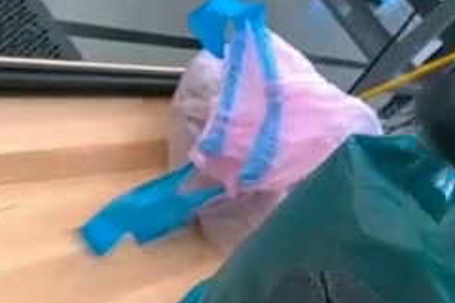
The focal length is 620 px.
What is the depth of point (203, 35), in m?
0.475
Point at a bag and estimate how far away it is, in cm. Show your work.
Pixel: (266, 120)
Opposite edges: (133, 233), (303, 55)
Apparent size = √((303 − 133)² + (233 − 55)²) = 246 px
True size ≈ 19.0 cm
Depth = focal length × true size ÷ apparent size = 620 × 19.0 ÷ 246 = 47.9 cm
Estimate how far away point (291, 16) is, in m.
3.425
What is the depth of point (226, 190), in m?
0.470
